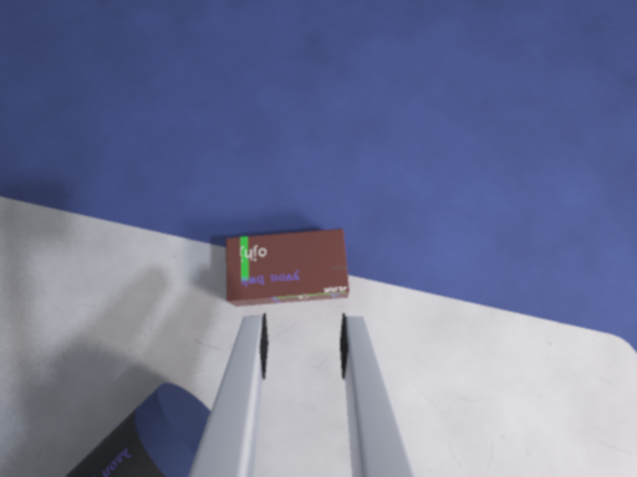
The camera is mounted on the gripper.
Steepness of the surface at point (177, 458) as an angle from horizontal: 9 deg
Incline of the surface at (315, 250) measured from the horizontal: 0 deg
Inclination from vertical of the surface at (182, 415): 0 deg
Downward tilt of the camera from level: 73 deg
